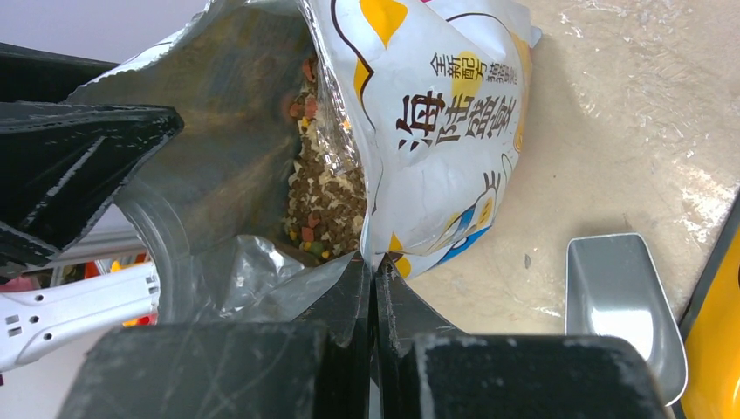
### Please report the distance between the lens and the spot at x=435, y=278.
42.7cm

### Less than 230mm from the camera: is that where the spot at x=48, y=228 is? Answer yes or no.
Yes

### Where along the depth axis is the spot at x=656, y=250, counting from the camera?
30.8cm

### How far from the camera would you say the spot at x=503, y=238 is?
38.0cm

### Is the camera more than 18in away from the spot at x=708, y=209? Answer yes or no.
No

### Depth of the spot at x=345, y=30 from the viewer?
11.8cm

